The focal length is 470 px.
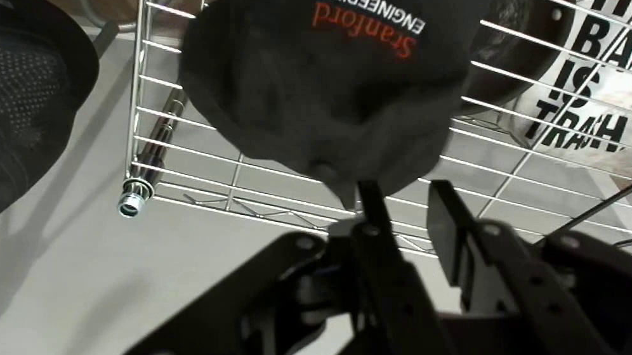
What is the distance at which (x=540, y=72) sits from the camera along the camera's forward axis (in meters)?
0.636

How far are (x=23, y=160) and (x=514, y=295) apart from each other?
0.322 meters

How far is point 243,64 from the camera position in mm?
295

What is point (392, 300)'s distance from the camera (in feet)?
0.302

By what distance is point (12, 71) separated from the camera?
0.296m

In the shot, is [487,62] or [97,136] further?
[97,136]

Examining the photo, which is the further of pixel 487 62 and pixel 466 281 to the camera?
pixel 487 62

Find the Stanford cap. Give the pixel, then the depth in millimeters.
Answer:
(347,81), 304 millimeters

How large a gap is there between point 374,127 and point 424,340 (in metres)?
0.241

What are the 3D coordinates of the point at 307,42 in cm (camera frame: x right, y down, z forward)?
(-0.5, -8.5, 29.2)

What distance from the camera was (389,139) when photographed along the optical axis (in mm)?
323

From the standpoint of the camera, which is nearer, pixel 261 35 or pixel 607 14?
pixel 261 35

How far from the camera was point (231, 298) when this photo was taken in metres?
0.100

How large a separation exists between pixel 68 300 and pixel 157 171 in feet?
1.252

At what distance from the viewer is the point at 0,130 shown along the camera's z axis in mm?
292

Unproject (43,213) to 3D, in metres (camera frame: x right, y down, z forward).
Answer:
(-0.460, 0.061, 0.796)

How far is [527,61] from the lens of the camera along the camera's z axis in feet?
2.125

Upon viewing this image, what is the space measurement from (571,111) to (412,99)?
0.442 m
